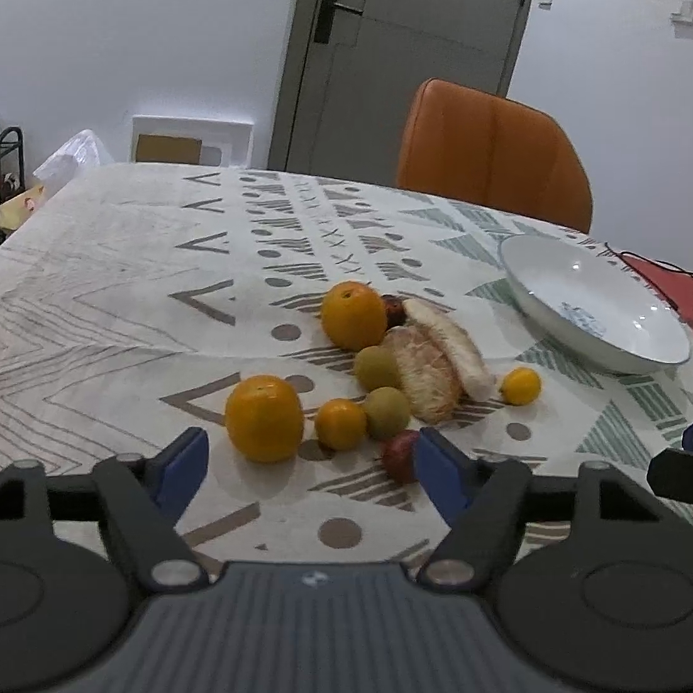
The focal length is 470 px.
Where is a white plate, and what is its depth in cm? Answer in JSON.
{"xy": [589, 304], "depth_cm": 41.4}
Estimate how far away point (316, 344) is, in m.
0.29
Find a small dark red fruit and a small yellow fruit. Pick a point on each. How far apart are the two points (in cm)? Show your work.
Small dark red fruit: pixel (397, 451), depth ≈ 20.6 cm
Small yellow fruit: pixel (341, 422), depth ≈ 21.6 cm
Offset across the image ≈ 2.8 cm
Depth offset = 21.6 - 20.6 = 1.0 cm
Distance = √(offset across the image² + depth offset²) = √(2.8² + 1.0²) = 3.0 cm
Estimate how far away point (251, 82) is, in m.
1.53
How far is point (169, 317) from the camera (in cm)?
27.7
